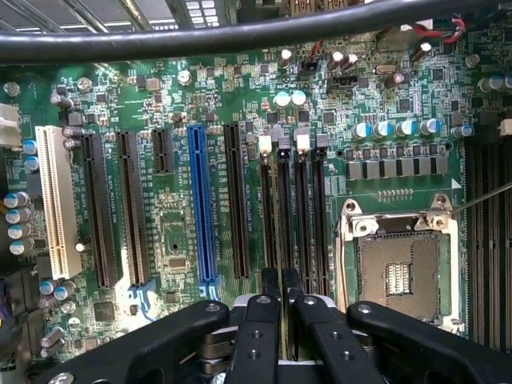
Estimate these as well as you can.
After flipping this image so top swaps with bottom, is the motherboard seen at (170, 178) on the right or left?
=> Left
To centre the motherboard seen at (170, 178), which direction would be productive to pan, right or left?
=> Left
